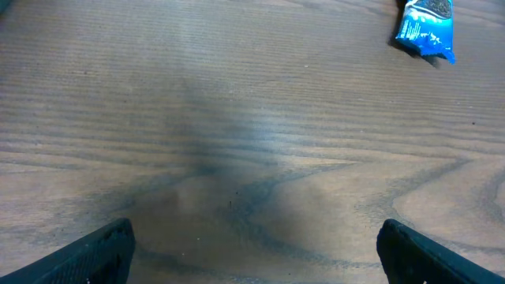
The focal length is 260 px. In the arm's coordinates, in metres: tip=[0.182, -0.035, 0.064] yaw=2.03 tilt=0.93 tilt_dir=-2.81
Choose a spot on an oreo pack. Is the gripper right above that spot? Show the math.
Oreo pack: pixel (424, 34)
Spot straight below the gripper: (231, 249)
Error right in the picture ≈ 0.188 m
Error up in the picture ≈ 0.208 m
Picture right, in the arm's axes = (cos(yaw), sin(yaw)) = (cos(2.03), sin(2.03)) = (-0.443, 0.896)
Picture up, in the arm's axes = (-sin(yaw), cos(yaw)) = (-0.896, -0.443)
Move = error right × picture right + error up × picture up = 0.188 × (-0.443, 0.896) + 0.208 × (-0.896, -0.443) = (-0.270, 0.076) m
New position = tip + move = (0.182, -0.035) + (-0.270, 0.076) = (-0.088, 0.041) m
Distance to move = √((-0.270)² + 0.076²) = 0.280 m
Lined up (within 0.02 m)? 0.280 ≥ 0.02, so no
